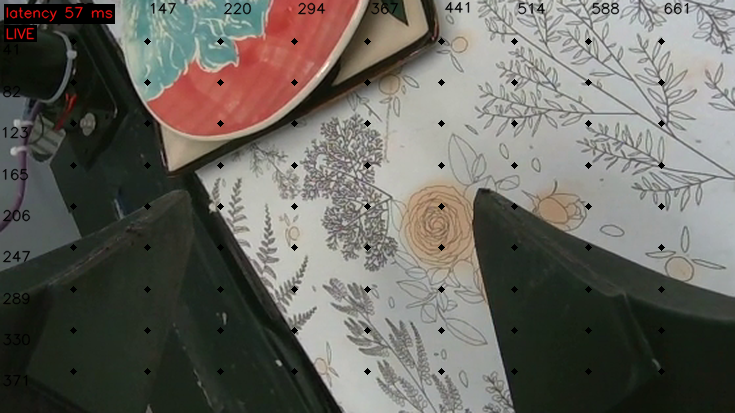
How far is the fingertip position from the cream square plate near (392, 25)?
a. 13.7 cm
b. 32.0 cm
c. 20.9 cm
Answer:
a
